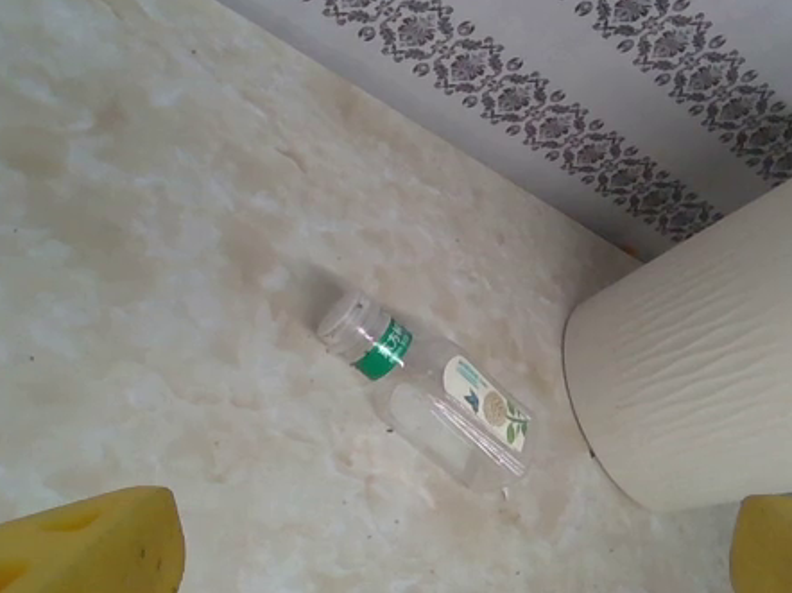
Operator: Relative to where the hand is now, is the bottle at (434,396) left or right? Tell me briefly.
Robot: Hmm, left.
Operator: if the hand moves 0.6 m straight ahead, does it still fall short of the bottle at (434,396)
True or false?
Robot: False.
